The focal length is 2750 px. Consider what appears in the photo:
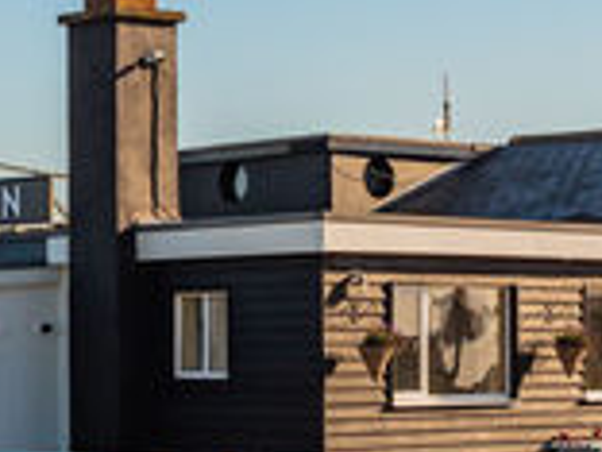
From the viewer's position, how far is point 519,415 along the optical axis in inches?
997

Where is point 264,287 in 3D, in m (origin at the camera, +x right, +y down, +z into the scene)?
(-0.32, 0.55, 24.48)

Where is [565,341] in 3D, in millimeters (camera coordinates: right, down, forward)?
(2451, 1075, 25450)

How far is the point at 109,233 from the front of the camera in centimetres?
2549

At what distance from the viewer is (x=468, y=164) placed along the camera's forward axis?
31.9 m

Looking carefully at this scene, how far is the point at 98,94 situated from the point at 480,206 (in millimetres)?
6197

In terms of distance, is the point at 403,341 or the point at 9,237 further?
the point at 9,237

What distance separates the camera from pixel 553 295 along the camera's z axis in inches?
1007

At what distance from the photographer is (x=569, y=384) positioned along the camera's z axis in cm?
2576

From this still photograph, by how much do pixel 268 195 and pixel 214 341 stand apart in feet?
19.6

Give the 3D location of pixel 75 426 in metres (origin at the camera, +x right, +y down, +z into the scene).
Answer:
(-2.09, 1.86, 25.83)

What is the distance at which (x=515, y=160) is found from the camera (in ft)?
103

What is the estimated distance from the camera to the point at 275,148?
30.6 metres

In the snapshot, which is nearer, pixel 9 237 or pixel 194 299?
pixel 194 299

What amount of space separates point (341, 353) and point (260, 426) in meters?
1.08

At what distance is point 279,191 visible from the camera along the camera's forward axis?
30.8 m

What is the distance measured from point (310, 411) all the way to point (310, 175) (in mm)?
6700

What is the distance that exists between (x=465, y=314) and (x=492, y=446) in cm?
123

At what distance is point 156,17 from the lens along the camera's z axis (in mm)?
25669

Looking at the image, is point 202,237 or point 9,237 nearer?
point 202,237

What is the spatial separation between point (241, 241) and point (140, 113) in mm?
1964
